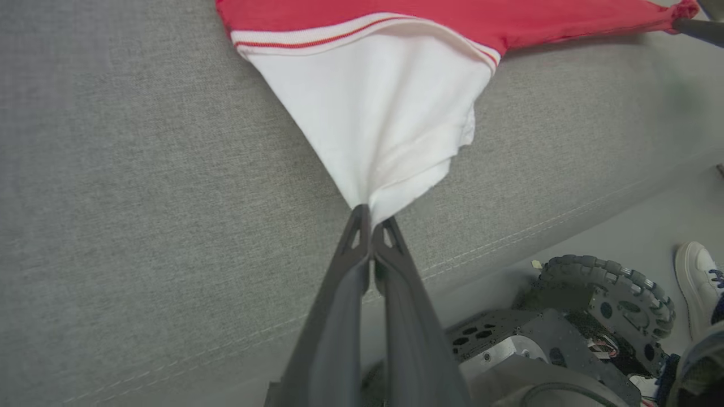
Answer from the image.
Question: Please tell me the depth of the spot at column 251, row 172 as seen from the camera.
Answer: 15 centimeters.

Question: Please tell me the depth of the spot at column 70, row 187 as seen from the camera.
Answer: 12 centimeters.

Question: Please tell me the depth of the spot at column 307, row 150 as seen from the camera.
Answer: 16 centimeters.

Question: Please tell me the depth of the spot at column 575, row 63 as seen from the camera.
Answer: 24 centimeters.

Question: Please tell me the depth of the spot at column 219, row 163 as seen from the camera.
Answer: 15 centimeters.

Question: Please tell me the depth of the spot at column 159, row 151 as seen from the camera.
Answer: 14 centimeters.

